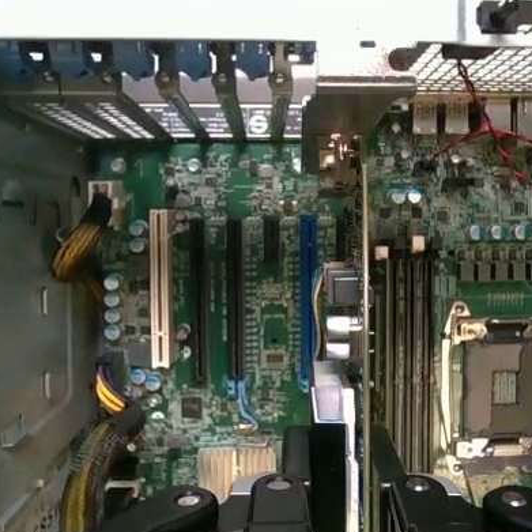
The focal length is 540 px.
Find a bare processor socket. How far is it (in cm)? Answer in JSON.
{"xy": [504, 378], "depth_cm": 31.2}
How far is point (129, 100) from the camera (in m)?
0.205
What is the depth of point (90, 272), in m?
0.289
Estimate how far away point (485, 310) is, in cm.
31.1
